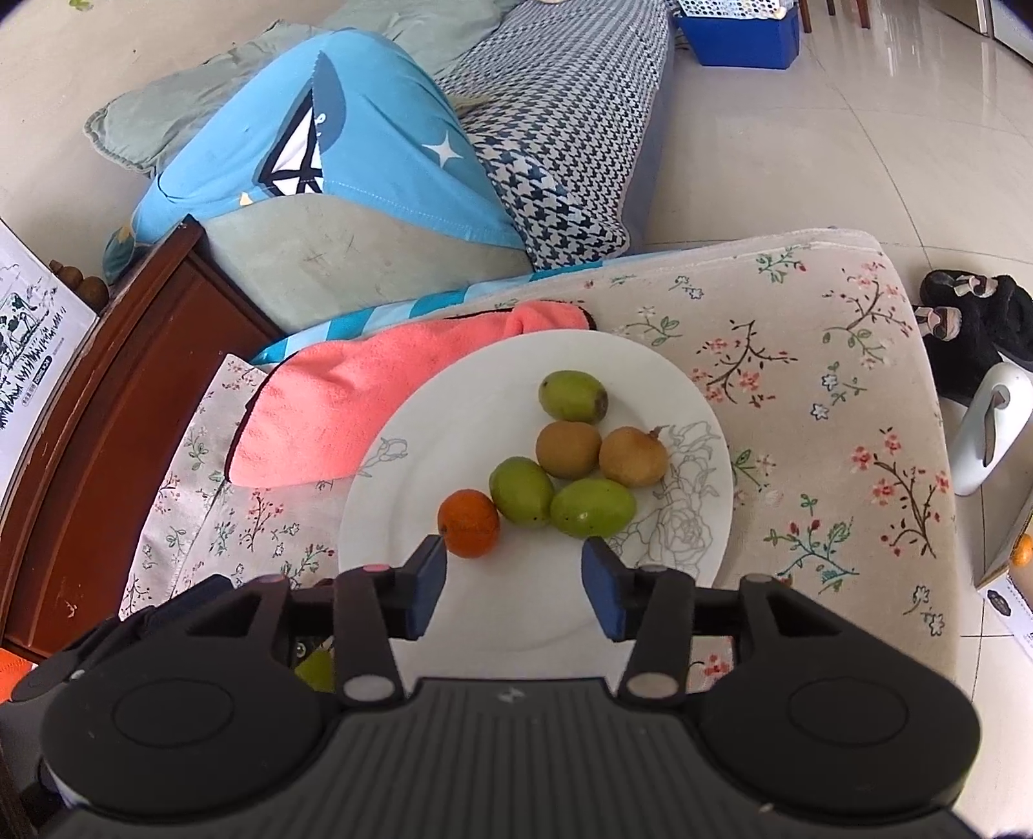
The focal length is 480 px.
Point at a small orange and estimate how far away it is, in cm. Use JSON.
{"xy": [469, 523], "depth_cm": 21.0}
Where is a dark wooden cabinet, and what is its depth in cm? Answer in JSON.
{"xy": [97, 414], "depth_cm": 32.5}
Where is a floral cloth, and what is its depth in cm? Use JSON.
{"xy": [807, 414], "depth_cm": 19.7}
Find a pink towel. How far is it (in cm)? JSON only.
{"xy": [362, 401], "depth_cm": 30.8}
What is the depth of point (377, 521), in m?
0.260
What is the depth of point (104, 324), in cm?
31.7
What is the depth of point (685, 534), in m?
0.184
